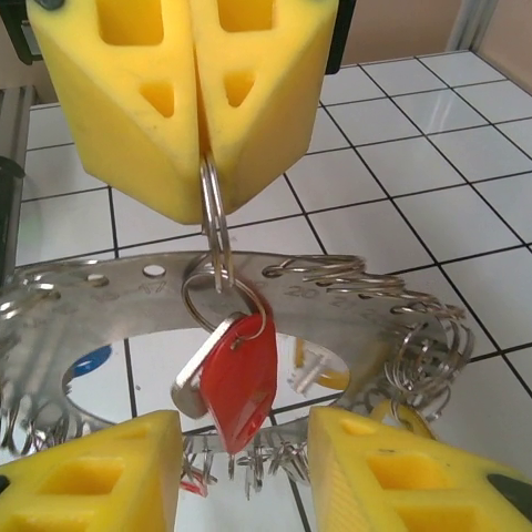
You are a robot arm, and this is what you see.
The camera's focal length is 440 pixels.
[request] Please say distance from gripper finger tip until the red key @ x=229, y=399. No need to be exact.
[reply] 1 cm
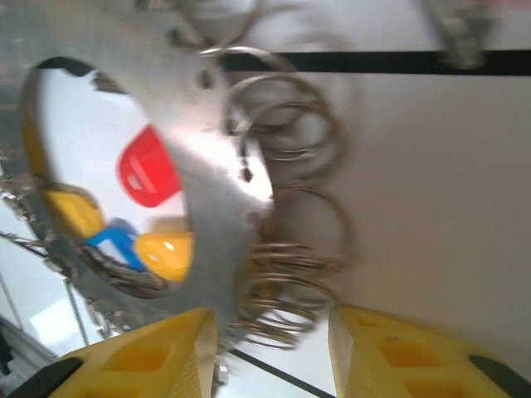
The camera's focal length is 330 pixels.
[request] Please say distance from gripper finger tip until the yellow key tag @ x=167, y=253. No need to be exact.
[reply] 4 cm
